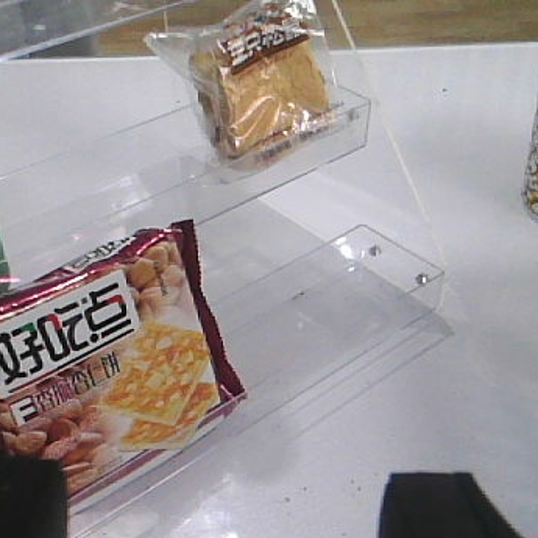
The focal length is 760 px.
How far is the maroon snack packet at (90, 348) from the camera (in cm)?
42.2
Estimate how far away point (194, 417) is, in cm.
43.5
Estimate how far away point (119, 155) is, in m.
0.718
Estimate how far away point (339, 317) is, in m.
0.535
